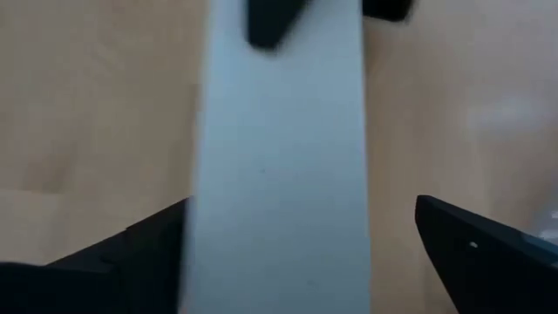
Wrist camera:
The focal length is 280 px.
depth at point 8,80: 14.5cm
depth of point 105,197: 13.3cm
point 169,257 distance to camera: 7.9cm
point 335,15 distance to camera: 10.6cm
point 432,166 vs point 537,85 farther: point 537,85
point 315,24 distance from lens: 10.4cm
